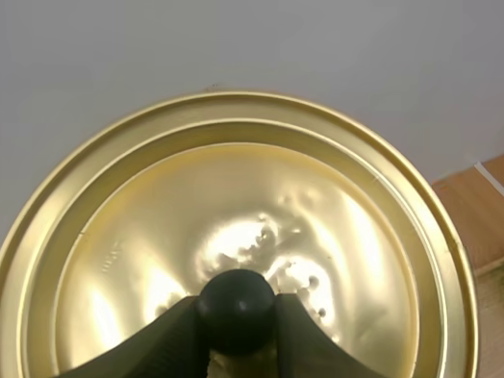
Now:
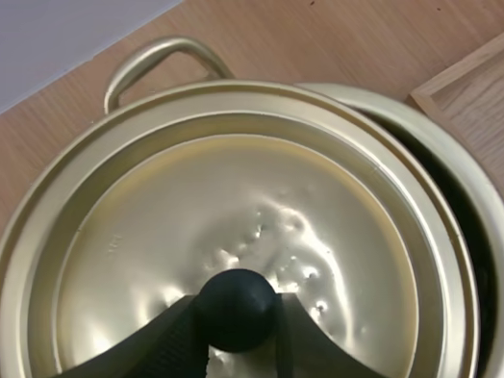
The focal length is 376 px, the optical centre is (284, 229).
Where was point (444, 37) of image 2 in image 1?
hidden
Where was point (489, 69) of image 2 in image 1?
hidden
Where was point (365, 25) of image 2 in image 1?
hidden
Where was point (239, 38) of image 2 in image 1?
hidden
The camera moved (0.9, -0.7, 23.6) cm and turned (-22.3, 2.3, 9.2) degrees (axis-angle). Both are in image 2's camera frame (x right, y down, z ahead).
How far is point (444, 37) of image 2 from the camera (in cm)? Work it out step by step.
In image 1: hidden, so can't triangulate
Depth by eye ≈ 23.6 cm
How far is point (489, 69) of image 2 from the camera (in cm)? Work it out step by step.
In image 1: hidden, so can't triangulate
Depth by eye ≈ 22.0 cm
